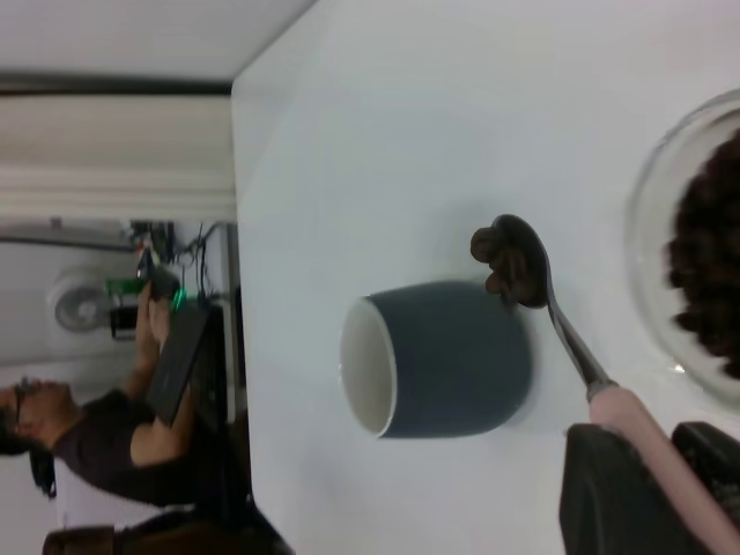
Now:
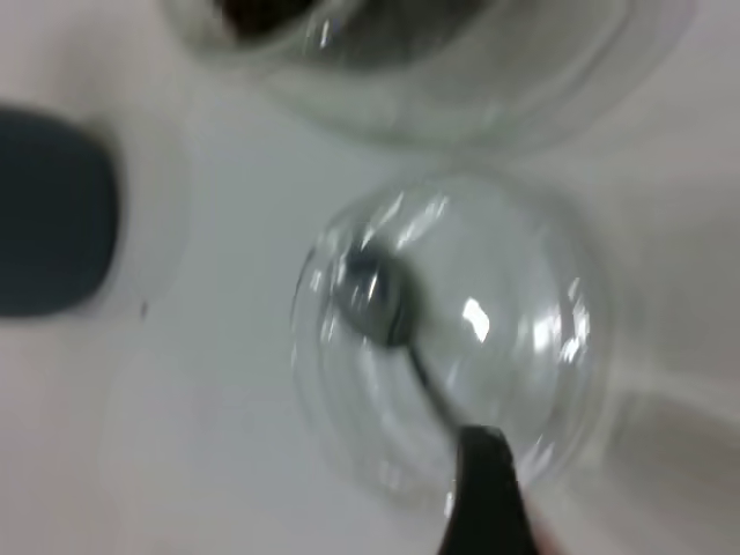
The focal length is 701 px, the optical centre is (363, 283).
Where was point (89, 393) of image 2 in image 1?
[518, 485]
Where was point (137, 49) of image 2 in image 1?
[530, 218]
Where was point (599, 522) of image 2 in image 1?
out of view
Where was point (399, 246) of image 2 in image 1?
out of view
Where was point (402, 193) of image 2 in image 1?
out of view
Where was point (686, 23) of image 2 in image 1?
out of view
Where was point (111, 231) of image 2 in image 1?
[527, 366]
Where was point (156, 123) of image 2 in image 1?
[557, 281]
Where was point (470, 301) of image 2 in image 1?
out of view
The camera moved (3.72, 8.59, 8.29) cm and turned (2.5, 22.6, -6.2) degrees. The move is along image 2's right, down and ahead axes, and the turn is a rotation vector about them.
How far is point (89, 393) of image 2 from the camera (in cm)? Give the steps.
Match in image 1: (518, 485)
Lens distortion: small
Without the rotation = (518, 485) rotated by (-2.5, -22.6, 6.2) degrees = (214, 519)
Parallax in y = 519 - 393 = 126 px
Pixels from centre = 519 - 283 = 236 px
Depth = (focal length · move down - pixels from centre · move ahead) / parallax = (701 · 8.59 - 236 · 8.29) / 126 = (6021.59 - 1956.44) / 126 = 4065.15 / 126 = 32.3 cm
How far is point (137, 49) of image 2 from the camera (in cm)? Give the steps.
Match in image 1: (530, 218)
Lens distortion: small
Without the rotation = (530, 218) rotated by (-2.5, -22.6, 6.2) degrees = (254, 253)
Parallax in y = 253 - 49 = 204 px
Pixels from centre = 253 - 283 = -30 px
Depth = (focal length · move down - pixels from centre · move ahead) / parallax = (701 · 8.59 - (-30) · 8.29) / 204 = (6021.59 - (-248.7)) / 204 = 6270.29 / 204 = 30.7 cm
